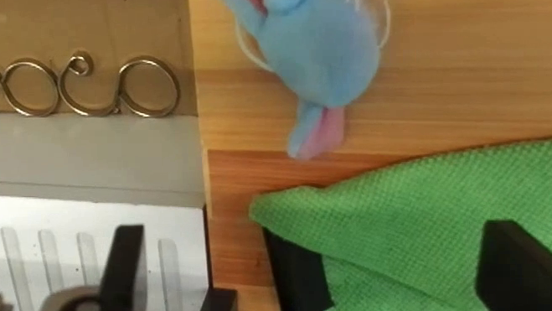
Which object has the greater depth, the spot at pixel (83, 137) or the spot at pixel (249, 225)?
That's the spot at pixel (83, 137).

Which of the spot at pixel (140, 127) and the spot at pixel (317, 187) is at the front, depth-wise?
It's the spot at pixel (317, 187).

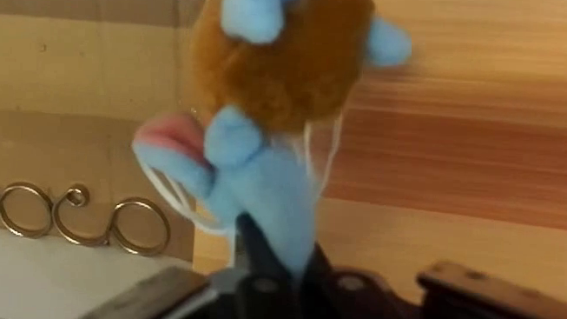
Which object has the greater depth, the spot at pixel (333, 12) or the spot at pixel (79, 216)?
That's the spot at pixel (79, 216).

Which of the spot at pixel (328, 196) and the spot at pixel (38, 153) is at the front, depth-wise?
It's the spot at pixel (328, 196).

